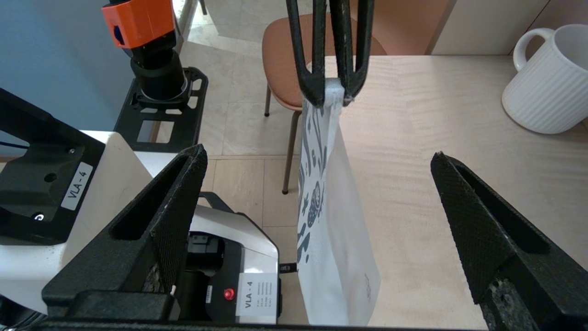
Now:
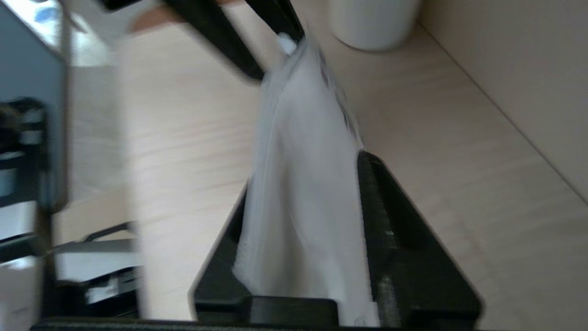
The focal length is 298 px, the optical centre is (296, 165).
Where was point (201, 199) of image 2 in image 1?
[384, 207]
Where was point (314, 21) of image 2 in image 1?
[485, 89]
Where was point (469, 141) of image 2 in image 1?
out of view
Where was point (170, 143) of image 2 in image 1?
[357, 154]
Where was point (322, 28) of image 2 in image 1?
[491, 97]
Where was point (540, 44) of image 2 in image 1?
out of view
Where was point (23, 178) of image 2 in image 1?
[185, 134]
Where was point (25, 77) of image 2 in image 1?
hidden
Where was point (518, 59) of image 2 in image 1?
out of view
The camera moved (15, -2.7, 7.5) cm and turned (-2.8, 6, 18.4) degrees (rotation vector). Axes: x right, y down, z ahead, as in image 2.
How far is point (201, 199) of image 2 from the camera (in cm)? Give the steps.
Match in image 1: (384, 207)
Lens distortion: small
Corrected for the turn = (384, 207) rotated by (2.8, -6, -18.4) degrees = (357, 167)
Shift in x = 357 - 201 = 156 px
Pixels from centre = 357 - 296 = 61 px
Depth = (focal length * move right - pixels from centre * move ahead) / shift = (298 * 15 - 61 * 7.5) / 156 = (4470 - 457.5) / 156 = 4012.5 / 156 = 25.7 cm
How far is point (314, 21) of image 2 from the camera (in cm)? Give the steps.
Match in image 1: (485, 89)
Lens distortion: small
Corrected for the turn = (485, 89) rotated by (2.8, -6, -18.4) degrees = (413, 29)
Shift in x = 413 - 314 = 99 px
Pixels from centre = 413 - 296 = 117 px
Depth = (focal length * move right - pixels from centre * move ahead) / shift = (298 * 15 - 117 * 7.5) / 99 = (4470 - 877.5) / 99 = 3592.5 / 99 = 36.3 cm
